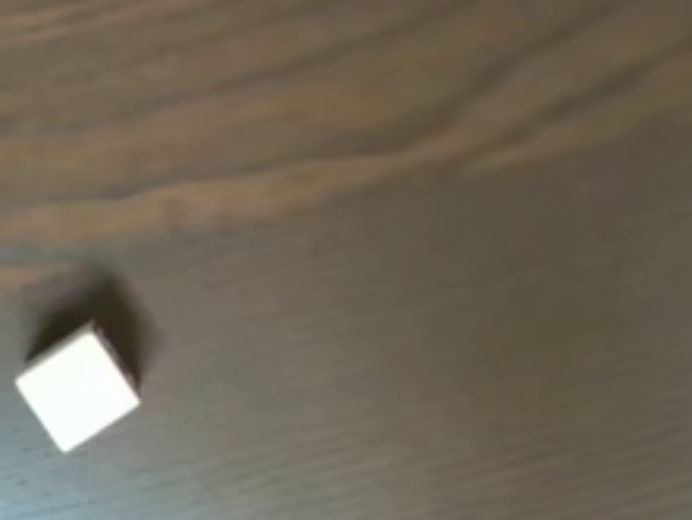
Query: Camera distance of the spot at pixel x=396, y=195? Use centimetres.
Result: 37.0 cm
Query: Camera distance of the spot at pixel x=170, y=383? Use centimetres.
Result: 35.7 cm
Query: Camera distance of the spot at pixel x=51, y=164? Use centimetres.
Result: 34.5 cm
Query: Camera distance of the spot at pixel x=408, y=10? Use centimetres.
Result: 36.7 cm
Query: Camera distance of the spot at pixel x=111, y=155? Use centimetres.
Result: 34.9 cm
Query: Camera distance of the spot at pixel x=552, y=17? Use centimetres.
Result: 37.8 cm
